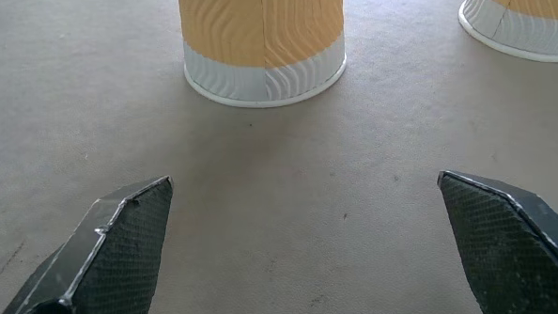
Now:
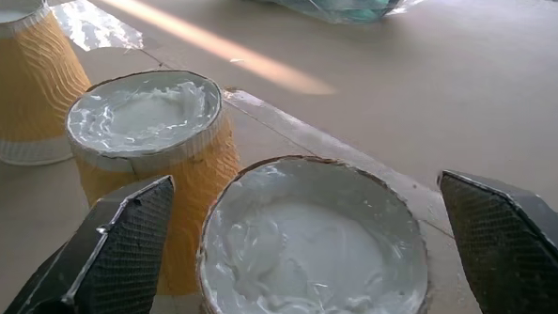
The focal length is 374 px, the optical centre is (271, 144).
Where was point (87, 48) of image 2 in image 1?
out of view
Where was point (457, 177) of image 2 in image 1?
on the gripper
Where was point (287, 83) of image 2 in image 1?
out of view
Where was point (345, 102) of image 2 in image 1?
out of view
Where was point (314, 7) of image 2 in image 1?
out of view
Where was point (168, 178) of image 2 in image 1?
on the gripper
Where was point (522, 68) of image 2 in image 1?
out of view
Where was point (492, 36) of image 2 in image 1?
out of view
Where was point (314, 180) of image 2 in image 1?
out of view
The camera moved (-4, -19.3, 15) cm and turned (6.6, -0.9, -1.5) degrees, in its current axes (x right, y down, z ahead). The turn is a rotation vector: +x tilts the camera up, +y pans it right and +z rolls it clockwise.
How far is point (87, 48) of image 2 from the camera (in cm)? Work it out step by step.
Same point in image 1: out of view, so can't triangulate
Depth by eye: about 36.0 cm
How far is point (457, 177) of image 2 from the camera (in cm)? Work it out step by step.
Same point in image 1: it moves with the camera, so can't triangulate
Depth by eye: about 9.4 cm
